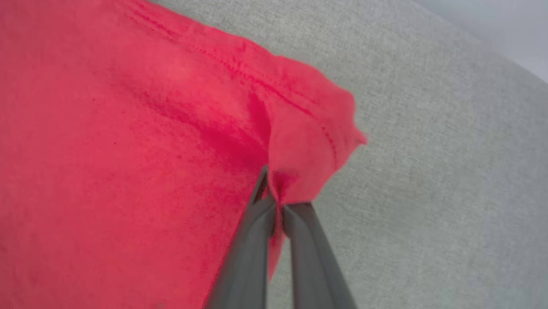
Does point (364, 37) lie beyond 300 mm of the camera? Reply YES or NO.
NO
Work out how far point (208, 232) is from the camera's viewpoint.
144 mm
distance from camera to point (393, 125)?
165 mm
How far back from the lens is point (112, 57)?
134 mm
